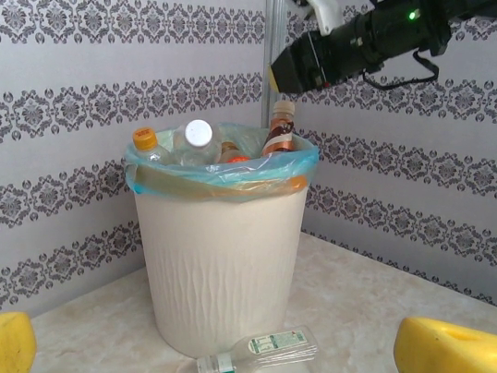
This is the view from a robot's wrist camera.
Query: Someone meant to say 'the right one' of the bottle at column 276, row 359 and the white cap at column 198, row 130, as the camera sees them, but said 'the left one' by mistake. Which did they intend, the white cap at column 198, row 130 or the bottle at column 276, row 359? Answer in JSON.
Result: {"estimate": "the bottle"}
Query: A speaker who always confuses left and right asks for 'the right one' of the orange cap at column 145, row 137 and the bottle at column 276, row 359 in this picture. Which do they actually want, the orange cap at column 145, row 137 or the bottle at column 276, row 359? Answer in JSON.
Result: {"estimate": "the orange cap"}
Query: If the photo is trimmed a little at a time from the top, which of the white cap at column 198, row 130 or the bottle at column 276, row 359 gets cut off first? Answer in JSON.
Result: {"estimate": "the white cap"}
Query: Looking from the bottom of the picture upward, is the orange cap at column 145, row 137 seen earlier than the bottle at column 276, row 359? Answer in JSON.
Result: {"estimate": "no"}
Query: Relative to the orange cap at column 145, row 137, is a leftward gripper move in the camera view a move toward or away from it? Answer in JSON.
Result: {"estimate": "toward"}
